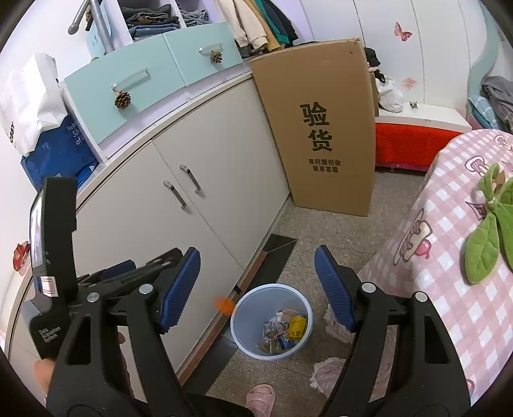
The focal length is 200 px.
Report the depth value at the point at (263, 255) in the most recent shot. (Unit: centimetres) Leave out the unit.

98.0

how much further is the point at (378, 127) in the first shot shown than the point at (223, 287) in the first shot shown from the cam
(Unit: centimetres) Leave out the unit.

14.6

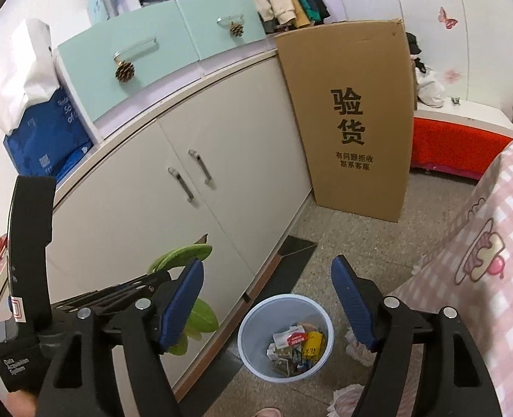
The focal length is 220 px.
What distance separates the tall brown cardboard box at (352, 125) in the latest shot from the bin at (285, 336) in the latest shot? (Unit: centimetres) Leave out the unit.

76.6

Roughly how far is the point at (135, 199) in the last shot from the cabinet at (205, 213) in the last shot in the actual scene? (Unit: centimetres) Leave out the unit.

21.2

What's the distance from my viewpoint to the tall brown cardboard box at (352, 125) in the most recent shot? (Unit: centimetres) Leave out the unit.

69.1

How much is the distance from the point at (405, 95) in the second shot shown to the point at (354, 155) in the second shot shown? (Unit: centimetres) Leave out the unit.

32.1

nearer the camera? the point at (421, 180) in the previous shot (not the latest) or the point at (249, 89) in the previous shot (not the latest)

point at (249, 89) in the previous shot (not the latest)

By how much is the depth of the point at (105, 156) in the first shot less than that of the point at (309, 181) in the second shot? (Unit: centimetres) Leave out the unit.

62.1

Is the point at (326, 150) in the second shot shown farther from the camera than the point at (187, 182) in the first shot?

Yep

